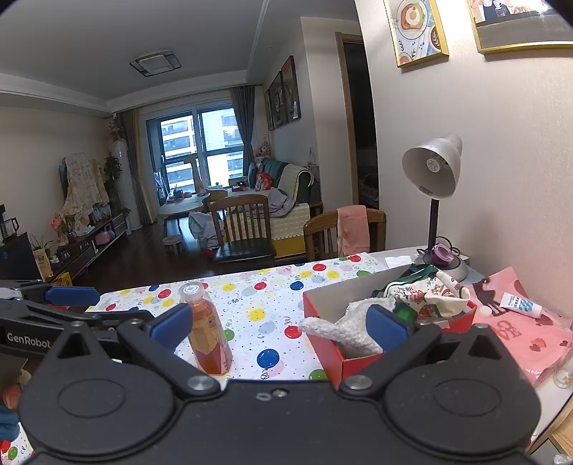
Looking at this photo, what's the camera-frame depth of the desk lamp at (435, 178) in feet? around 1.8 ft
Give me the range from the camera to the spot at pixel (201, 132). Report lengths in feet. around 15.6 ft
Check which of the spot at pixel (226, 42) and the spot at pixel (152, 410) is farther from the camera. the spot at pixel (226, 42)
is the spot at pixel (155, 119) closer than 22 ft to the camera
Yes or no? yes
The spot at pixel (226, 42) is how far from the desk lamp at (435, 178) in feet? around 11.0 ft
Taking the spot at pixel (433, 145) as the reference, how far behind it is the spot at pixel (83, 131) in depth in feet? around 9.1 ft
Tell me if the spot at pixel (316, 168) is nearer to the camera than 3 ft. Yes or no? no
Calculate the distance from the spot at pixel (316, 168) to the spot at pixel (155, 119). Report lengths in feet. around 12.8 ft
